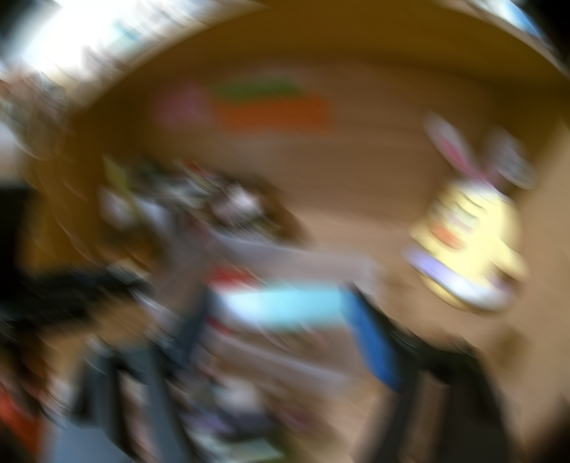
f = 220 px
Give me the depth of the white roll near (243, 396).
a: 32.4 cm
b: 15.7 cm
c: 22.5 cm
b

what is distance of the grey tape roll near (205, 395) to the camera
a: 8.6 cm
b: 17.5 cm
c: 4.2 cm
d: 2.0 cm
b

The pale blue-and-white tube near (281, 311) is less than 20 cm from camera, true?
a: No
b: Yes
b

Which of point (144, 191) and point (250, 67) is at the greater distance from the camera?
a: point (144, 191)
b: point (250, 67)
a

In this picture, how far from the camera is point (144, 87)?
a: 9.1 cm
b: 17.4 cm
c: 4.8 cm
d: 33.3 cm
d

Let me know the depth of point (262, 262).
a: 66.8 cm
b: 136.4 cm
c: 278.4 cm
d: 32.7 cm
d

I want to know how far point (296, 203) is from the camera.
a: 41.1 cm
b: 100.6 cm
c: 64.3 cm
a

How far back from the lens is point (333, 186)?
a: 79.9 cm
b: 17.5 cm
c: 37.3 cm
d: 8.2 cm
c

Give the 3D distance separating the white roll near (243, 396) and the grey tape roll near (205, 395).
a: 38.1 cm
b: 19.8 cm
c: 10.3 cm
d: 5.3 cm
d

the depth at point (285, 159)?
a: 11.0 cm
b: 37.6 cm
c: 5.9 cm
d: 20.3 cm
b

